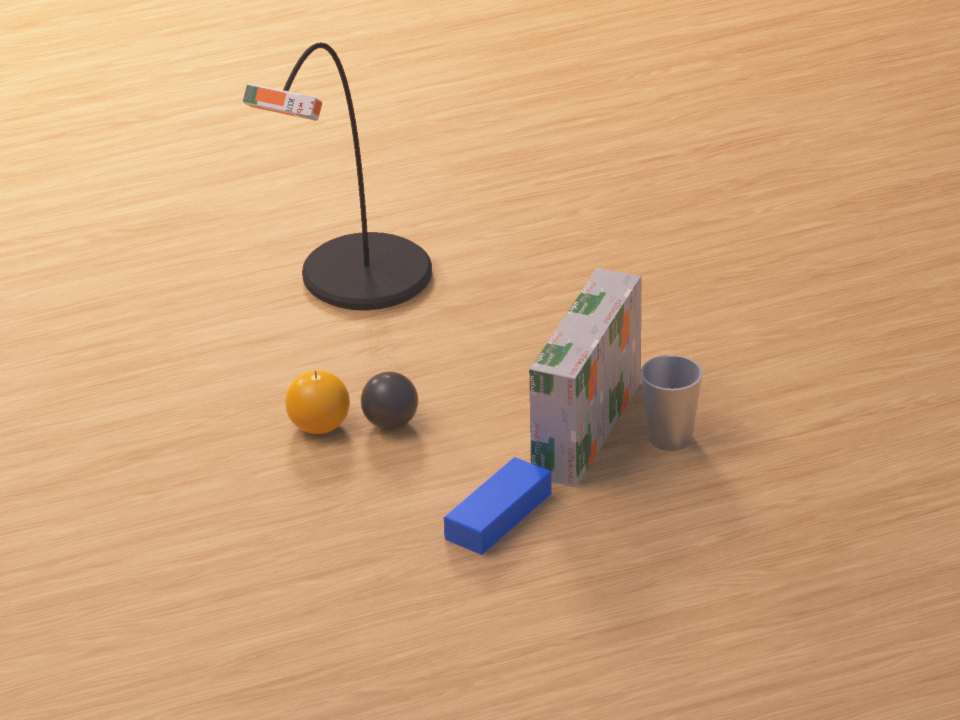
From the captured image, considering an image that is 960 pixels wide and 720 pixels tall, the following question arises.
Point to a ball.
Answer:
(389,400)

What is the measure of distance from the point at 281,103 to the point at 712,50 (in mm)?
1021

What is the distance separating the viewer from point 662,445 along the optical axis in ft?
12.691

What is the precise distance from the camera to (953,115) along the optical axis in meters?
4.501

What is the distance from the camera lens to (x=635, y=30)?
4721mm

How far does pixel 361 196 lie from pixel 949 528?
888mm

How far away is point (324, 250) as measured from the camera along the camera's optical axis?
166.11 inches

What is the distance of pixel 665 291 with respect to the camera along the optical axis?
4154mm

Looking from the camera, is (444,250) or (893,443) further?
(444,250)

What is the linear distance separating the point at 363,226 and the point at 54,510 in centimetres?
60.3

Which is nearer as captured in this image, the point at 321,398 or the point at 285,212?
the point at 321,398

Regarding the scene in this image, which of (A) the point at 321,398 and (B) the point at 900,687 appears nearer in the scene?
(B) the point at 900,687

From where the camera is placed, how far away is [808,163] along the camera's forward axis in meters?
4.405

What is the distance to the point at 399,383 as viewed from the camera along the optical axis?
12.743 ft

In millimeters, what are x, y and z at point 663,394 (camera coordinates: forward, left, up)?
(3814, -216, -41)

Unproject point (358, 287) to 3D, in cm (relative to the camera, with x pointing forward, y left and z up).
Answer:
(414.5, 15.5, 9.3)

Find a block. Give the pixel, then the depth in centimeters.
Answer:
(497, 505), 373.3 centimeters

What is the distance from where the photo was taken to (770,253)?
4222 mm

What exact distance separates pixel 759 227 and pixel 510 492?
70.1 cm
